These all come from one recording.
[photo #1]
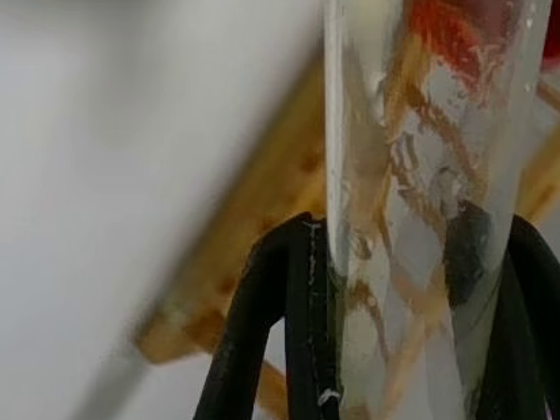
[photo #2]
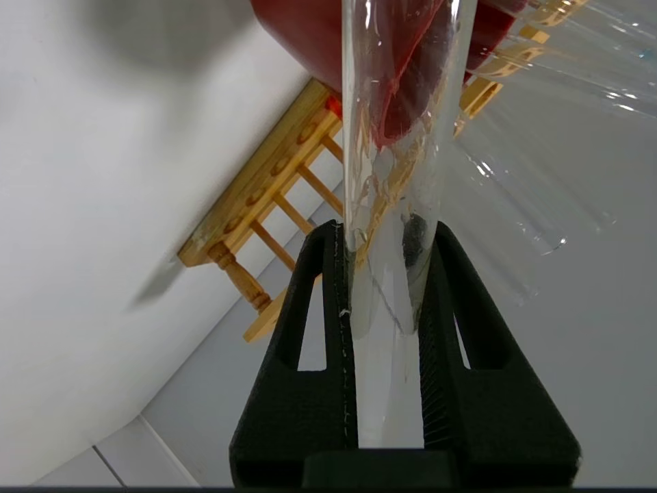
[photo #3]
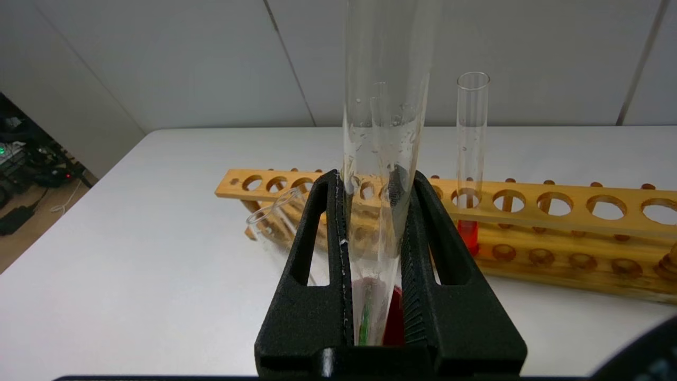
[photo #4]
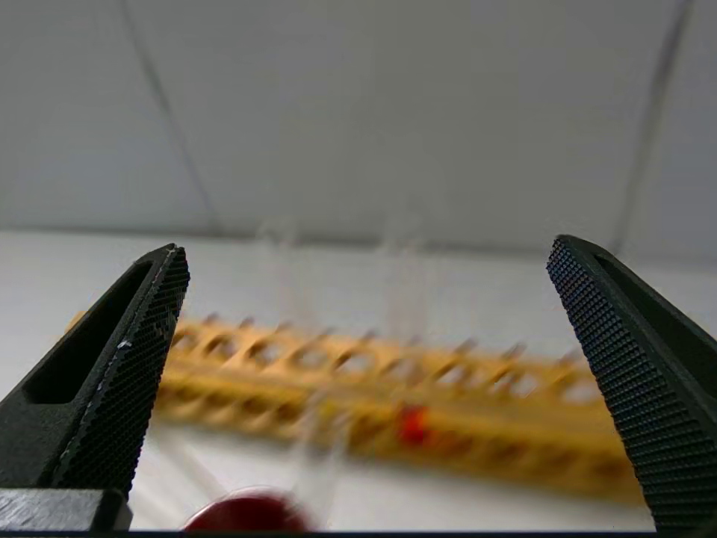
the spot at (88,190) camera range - 539 mm
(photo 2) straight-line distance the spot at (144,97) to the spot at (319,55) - 86 mm
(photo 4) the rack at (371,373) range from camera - 280 mm
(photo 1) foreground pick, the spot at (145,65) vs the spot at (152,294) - the spot at (145,65)
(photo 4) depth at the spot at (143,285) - 101 mm
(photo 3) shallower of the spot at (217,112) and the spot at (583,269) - the spot at (583,269)
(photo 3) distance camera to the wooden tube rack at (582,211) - 230 mm
